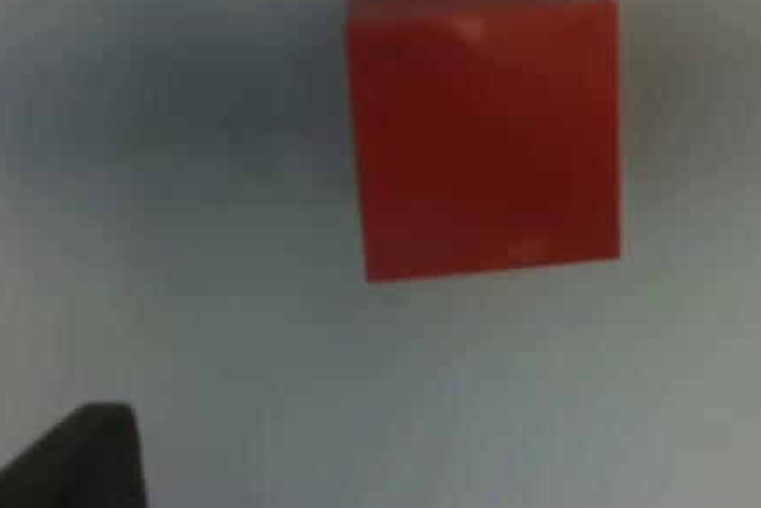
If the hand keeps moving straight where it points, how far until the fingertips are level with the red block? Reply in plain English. About 0.051 metres.
